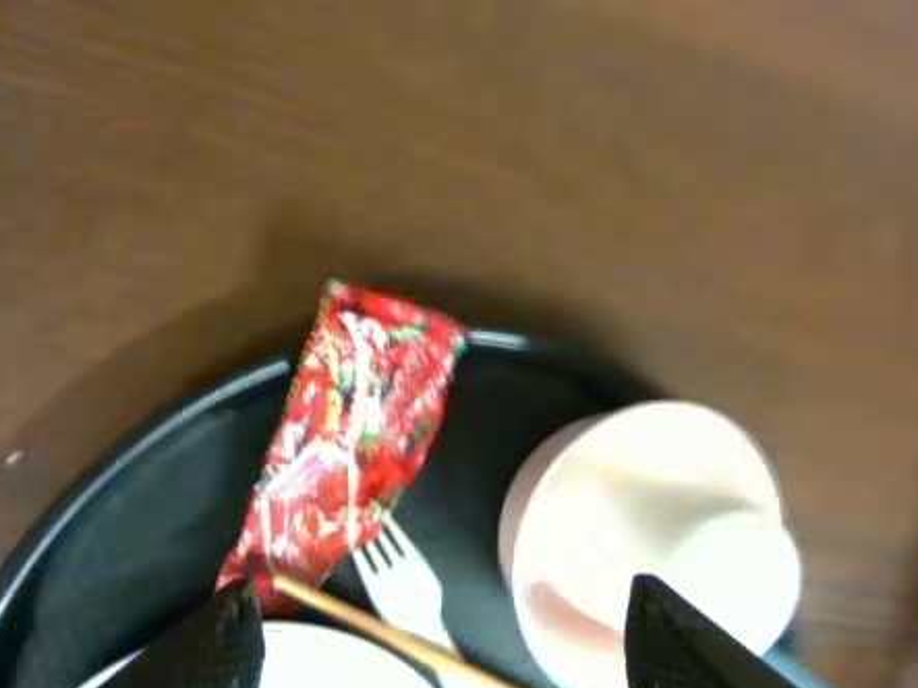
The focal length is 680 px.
### If this photo were cropped to just its left half, would most of the bowl seen at <645, 548> survive the crop?
(1) yes (2) no
2

### Panning which way, left or right, would be a mistake if you want the bowl seen at <645, 548> centred in the shot?
(1) right (2) left
2

